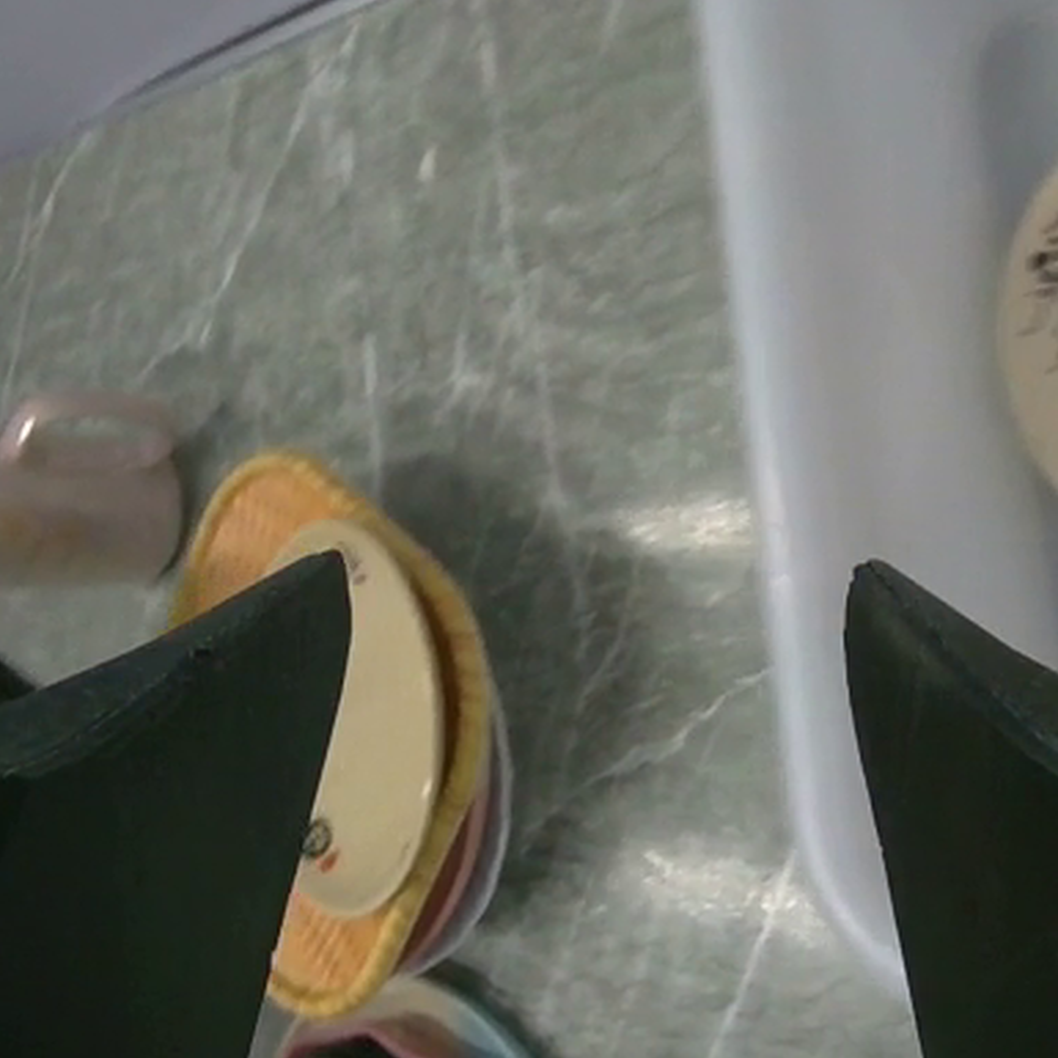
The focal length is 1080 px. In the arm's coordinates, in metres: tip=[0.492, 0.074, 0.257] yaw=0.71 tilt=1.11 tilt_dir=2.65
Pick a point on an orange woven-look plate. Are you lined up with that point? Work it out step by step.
Orange woven-look plate: pixel (328, 963)
Spot straight below the gripper: (1053, 575)
Gap right in the picture ≈ -0.266 m
Gap up in the picture ≈ -0.155 m
Picture right, in the arm's axes = (cos(yaw), sin(yaw)) = (cos(0.71), sin(0.71)) = (0.758, 0.652)
Picture up, in the arm's axes = (-sin(yaw), cos(yaw)) = (-0.652, 0.758)
Move = gap right × picture right + gap up × picture up = -0.266 × (0.758, 0.652) + (-0.155) × (-0.652, 0.758) = (-0.101, -0.291) m
Goal = tip + move = (0.492, 0.074) + (-0.101, -0.291) = (0.391, -0.217) m
Length of the move = √((-0.101)² + (-0.291)²) = 0.308 m
Lined up (within 0.02 m)? 0.308 ≥ 0.02, so no
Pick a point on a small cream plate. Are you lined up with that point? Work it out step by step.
Small cream plate: pixel (383, 757)
Spot straight below the gripper: (1053, 575)
Gap right in the picture ≈ -0.234 m
Gap up in the picture ≈ -0.071 m
Picture right, in the arm's axes = (cos(yaw), sin(yaw)) = (cos(0.71), sin(0.71)) = (0.758, 0.652)
Picture up, in the arm's axes = (-sin(yaw), cos(yaw)) = (-0.652, 0.758)
Move = gap right × picture right + gap up × picture up = -0.234 × (0.758, 0.652) + (-0.071) × (-0.652, 0.758) = (-0.131, -0.206) m
Goal = tip + move = (0.492, 0.074) + (-0.131, -0.206) = (0.361, -0.132) m
Length of the move = √((-0.131)² + (-0.206)²) = 0.244 m
Lined up (within 0.02 m)? 0.244 ≥ 0.02, so no
